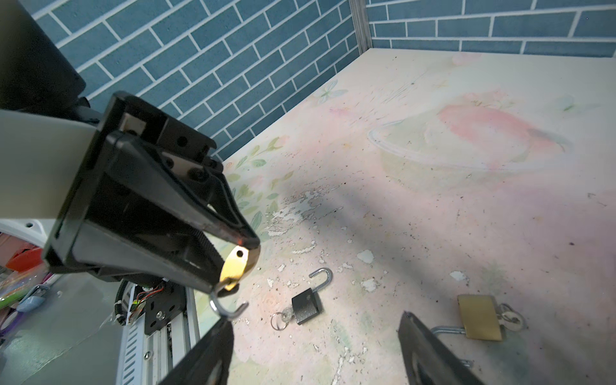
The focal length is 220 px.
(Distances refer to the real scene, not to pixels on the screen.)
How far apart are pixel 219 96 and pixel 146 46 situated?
168 mm

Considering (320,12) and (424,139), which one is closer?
(424,139)

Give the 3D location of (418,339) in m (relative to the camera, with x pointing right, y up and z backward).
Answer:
(0.037, -0.045, -0.077)

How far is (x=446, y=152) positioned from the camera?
0.334 metres

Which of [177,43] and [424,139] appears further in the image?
[177,43]

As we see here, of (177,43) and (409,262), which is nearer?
(409,262)

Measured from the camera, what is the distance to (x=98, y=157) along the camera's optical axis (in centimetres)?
11.0

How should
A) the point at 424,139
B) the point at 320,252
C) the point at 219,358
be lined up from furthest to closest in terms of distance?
the point at 424,139 > the point at 320,252 > the point at 219,358

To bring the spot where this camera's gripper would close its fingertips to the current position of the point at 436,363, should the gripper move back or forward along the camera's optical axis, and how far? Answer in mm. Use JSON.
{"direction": "back", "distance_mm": 28}

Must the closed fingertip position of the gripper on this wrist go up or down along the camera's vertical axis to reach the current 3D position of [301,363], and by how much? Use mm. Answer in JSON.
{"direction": "down", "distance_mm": 118}

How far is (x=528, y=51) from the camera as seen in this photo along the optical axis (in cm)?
41.9

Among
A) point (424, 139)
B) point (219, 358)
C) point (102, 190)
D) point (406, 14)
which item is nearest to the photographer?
point (219, 358)

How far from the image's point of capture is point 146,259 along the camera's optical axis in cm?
10.5

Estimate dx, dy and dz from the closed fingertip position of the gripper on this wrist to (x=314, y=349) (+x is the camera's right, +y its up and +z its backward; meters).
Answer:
(0.002, -0.106, -0.151)

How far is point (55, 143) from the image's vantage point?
0.340 feet

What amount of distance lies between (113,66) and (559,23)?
0.848 m

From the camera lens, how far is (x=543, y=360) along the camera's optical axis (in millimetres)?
175

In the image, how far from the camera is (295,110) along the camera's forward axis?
62.5 centimetres

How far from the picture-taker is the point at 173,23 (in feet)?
1.579

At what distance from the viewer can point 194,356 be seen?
7.1 cm

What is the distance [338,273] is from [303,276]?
5.0 centimetres

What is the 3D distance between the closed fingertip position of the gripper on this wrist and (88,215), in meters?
0.121

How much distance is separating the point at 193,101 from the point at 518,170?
677 mm

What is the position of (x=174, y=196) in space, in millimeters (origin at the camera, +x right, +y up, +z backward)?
(-68, 2, -105)

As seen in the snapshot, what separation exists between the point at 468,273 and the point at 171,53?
2.252 feet

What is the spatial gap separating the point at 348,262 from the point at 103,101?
0.619 m

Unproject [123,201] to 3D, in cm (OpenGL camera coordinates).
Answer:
(-10.4, 0.0, -11.8)
